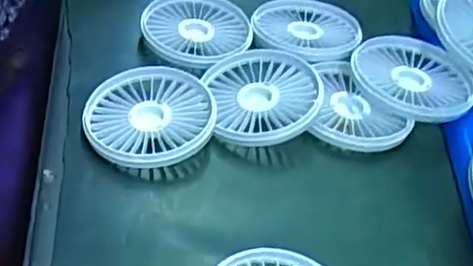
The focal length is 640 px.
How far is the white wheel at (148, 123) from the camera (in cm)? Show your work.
Endpoints: (81, 117), (216, 117)
Physical size ≈ 9.3 cm
Size in pixels = 216 − 81 = 135 px
Depth = focal length × physical size / size in pixels = 640 × 9.3 / 135 = 44.1 cm
